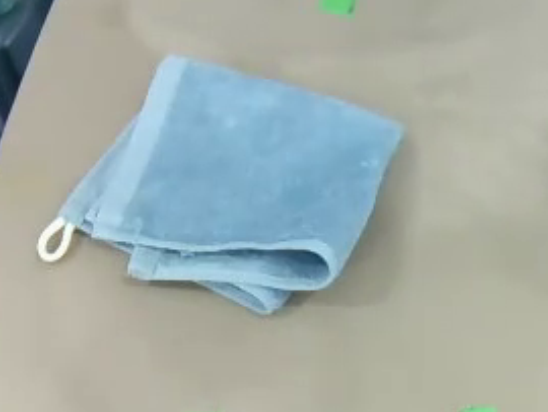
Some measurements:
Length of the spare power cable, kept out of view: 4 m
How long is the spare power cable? 4 m
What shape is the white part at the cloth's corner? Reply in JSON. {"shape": "loop"}
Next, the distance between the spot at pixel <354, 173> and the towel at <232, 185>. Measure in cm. 8.8
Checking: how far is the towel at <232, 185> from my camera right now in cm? 53.0
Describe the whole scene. A blue cloth, loosely folded in layers, rests on a smooth beige-brown surface, with a white loop sticking out at its left corner. Bits of bright green show at the top and bottom edges of the photo, and something dark is visible in the upper left corner.
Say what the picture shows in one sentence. A folded blue cloth with a white hanging loop lies on a plain beige-brown surface.
